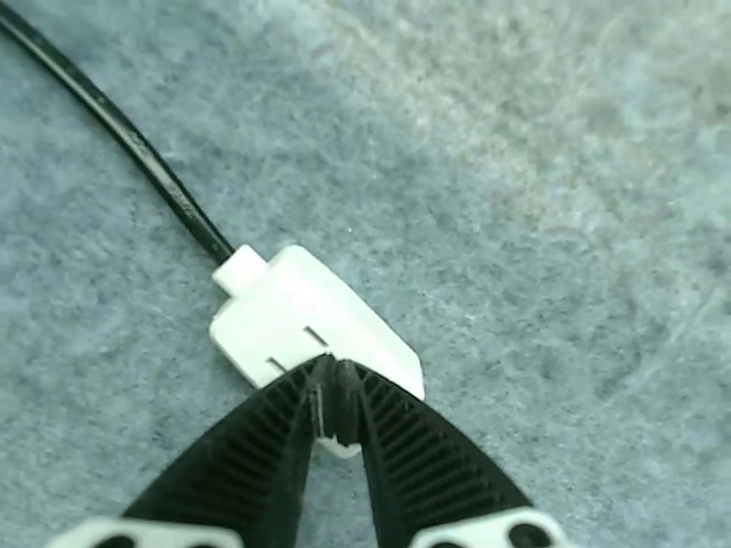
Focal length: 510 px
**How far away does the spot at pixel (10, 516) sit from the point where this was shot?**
7.0 inches

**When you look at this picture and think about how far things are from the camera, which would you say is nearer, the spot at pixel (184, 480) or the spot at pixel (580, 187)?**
the spot at pixel (184, 480)

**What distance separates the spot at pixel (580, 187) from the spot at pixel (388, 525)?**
4.5 inches

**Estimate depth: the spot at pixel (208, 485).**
3.4 inches

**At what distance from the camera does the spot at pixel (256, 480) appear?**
3.5 inches

